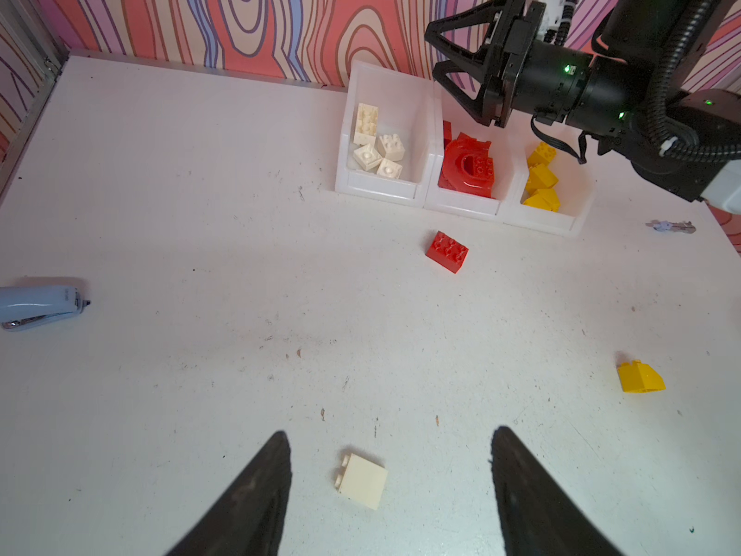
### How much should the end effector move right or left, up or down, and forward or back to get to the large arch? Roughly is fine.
Right: 11 cm / up: 1 cm / forward: 40 cm.

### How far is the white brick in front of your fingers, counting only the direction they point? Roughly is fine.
Approximately 11 cm.

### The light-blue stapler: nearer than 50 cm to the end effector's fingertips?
Yes.

